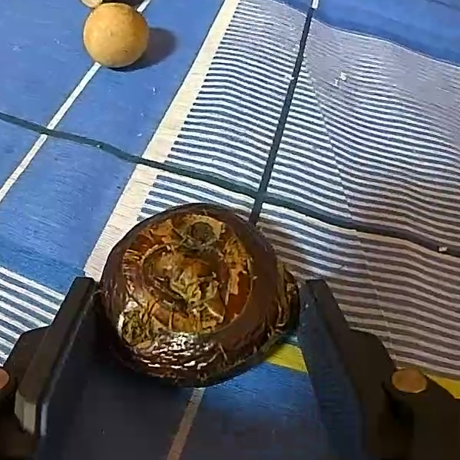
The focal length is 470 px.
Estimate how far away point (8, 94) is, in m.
0.169
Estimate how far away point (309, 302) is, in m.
0.106
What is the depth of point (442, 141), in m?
0.165
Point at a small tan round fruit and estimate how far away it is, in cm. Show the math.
Location: (117, 34)
Endpoints: (83, 35), (147, 35)
Span in the image = 147 - 83 = 64 px
Physical span ~ 2.5 cm
Distance from the camera = focal length * physical span / span in the image = 470 * 2.5 / 64 = 18.4 cm
